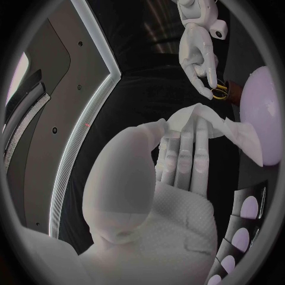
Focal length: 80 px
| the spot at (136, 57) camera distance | 1070 mm. |
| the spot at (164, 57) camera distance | 893 mm. |
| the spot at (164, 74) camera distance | 1036 mm. |
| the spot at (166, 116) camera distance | 761 mm. |
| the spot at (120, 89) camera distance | 1315 mm. |
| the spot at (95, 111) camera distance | 1234 mm. |
